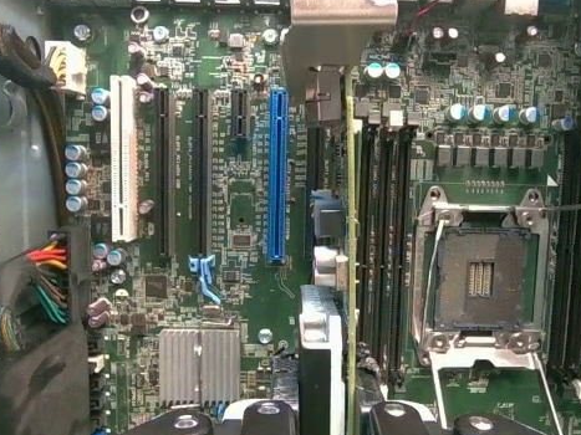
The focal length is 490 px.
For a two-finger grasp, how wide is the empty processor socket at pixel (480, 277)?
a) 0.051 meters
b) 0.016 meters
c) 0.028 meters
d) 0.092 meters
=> a) 0.051 meters
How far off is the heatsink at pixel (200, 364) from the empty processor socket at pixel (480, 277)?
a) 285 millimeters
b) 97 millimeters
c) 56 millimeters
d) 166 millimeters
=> d) 166 millimeters
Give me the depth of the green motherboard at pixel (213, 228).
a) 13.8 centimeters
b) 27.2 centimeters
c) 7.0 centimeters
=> b) 27.2 centimeters
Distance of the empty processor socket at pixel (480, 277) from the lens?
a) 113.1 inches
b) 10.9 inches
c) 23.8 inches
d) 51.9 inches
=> b) 10.9 inches
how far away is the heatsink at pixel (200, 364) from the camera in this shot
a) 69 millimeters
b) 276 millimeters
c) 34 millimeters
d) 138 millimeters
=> b) 276 millimeters
